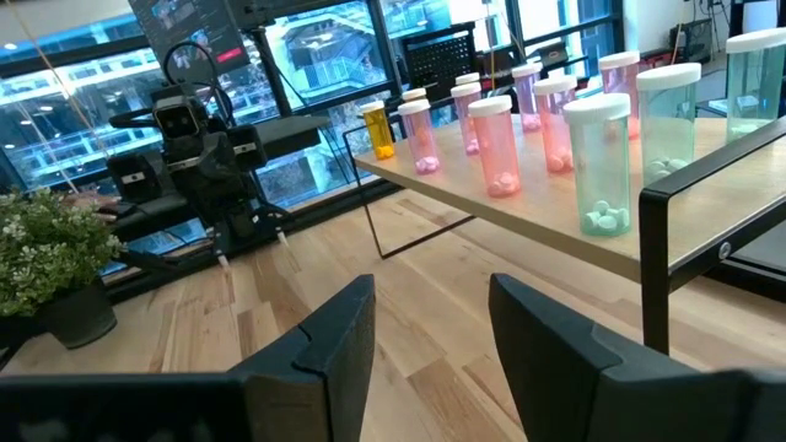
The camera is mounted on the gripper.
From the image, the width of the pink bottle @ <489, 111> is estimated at two centimetres.
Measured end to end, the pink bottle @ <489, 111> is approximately six centimetres.
